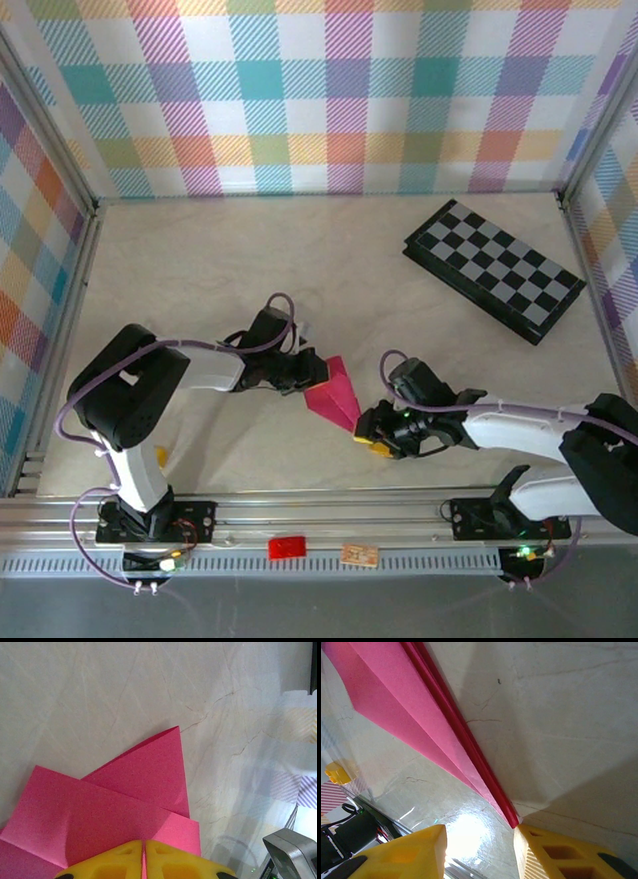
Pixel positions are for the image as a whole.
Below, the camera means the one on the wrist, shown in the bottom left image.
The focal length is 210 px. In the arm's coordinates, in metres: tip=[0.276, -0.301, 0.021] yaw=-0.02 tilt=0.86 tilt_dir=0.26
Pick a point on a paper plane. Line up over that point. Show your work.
Paper plane: at (107, 803)
Going straight down, the gripper lands at: (136, 847)
Gap right in the picture: about -0.018 m
Gap up in the picture: about 0.029 m
Picture right, in the arm's axes = (cos(yaw), sin(yaw)) = (cos(-0.02), sin(-0.02)) = (1.000, -0.020)
Picture up, in the arm's axes = (-sin(yaw), cos(yaw)) = (0.020, 1.000)
Move = gap right * picture right + gap up * picture up = -0.018 * (1.000, -0.020) + 0.029 * (0.020, 1.000) = (-0.017, 0.029) m
Target = tip + move = (0.276, -0.301) + (-0.017, 0.029) = (0.259, -0.272) m
Length of the move = sqrt((-0.017)^2 + 0.029^2) = 0.034 m
Lined up before the move (within 0.02 m)? 0.034 >= 0.02, so no
